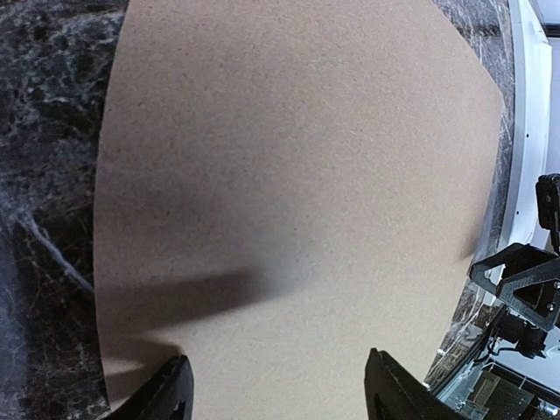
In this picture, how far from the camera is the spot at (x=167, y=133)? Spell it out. Eight centimetres.
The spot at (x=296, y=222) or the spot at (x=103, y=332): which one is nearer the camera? The spot at (x=103, y=332).
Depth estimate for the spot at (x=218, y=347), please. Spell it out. Ten centimetres.
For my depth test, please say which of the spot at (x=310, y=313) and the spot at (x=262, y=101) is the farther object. The spot at (x=310, y=313).
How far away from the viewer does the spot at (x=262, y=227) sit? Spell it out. Ten centimetres.
